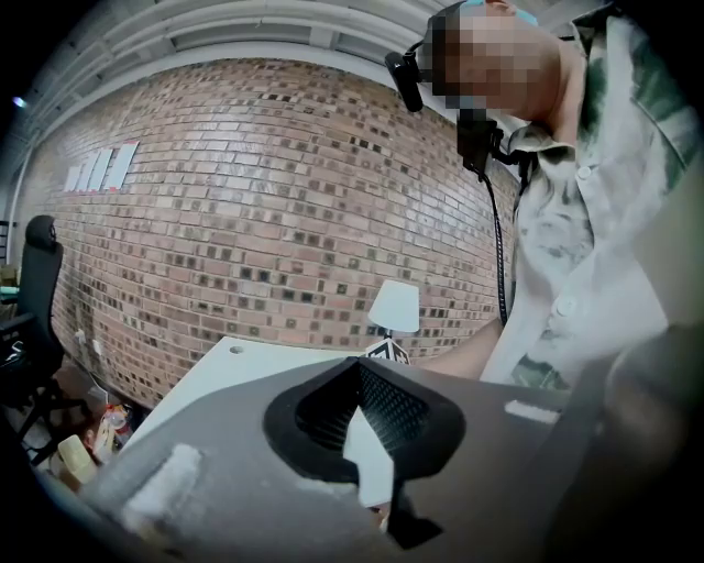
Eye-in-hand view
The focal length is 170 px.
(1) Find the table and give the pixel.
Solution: (238, 374)
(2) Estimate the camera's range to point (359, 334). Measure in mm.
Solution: 737 millimeters
